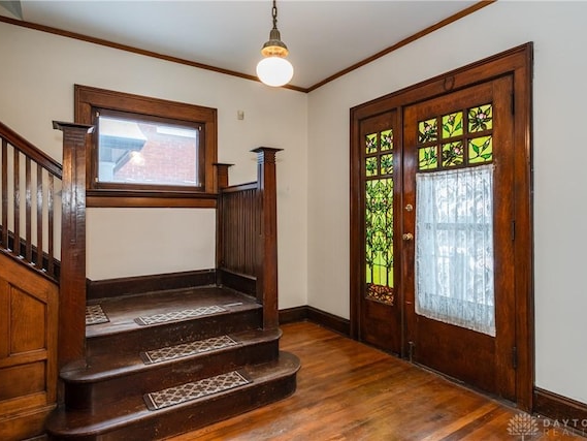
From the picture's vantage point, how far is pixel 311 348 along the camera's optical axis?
335 cm

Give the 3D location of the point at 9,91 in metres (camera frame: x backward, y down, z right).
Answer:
(-2.79, -1.03, -2.28)

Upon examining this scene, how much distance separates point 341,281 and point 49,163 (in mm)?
2822

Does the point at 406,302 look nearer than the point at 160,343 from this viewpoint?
No

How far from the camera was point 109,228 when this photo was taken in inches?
126

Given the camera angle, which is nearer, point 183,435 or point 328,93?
point 183,435

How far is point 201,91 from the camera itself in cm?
365

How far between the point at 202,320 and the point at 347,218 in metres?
1.85

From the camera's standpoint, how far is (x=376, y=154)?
3383mm

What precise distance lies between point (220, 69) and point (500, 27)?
8.48ft

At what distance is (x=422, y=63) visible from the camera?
297 centimetres

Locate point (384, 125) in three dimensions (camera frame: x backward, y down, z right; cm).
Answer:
(-330, -90, 85)

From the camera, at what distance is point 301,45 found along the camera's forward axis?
3.21 metres

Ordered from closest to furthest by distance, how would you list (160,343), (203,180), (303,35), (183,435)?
1. (183,435)
2. (160,343)
3. (303,35)
4. (203,180)

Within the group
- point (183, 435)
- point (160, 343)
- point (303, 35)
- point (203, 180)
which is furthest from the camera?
point (203, 180)

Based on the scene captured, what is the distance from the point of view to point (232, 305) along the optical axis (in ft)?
9.71

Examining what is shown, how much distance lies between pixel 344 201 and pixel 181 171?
68.5 inches

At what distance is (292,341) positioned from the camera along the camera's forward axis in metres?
3.54

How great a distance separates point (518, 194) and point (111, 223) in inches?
130

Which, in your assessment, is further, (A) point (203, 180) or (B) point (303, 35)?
(A) point (203, 180)

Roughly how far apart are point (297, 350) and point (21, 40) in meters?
3.54

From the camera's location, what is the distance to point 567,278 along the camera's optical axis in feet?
7.01

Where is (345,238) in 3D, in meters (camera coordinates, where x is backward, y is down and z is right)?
(-3.78, 0.19, 0.56)
